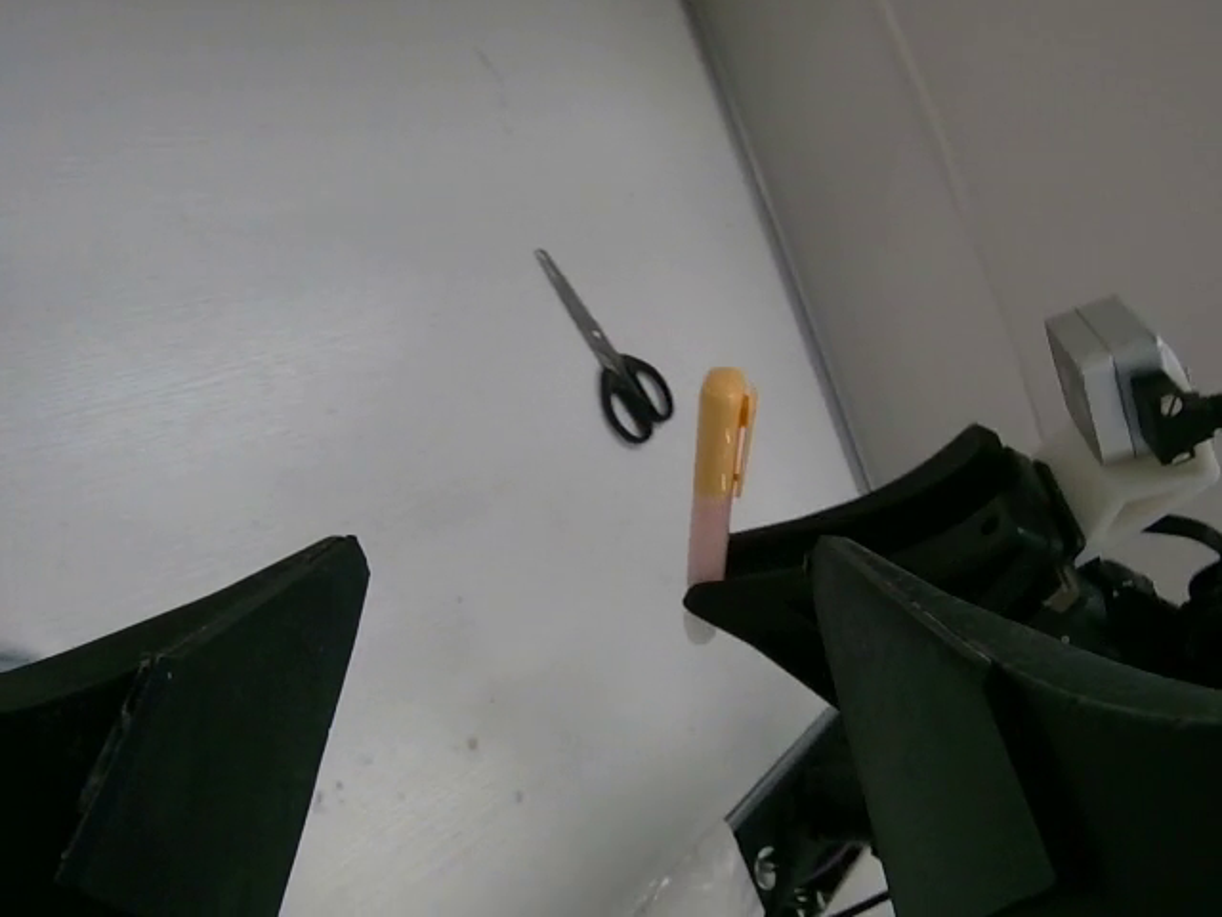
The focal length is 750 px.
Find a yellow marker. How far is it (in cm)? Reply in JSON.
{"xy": [728, 396], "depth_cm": 24.2}
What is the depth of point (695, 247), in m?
0.647
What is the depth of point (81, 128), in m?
0.358
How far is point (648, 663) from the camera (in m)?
0.529
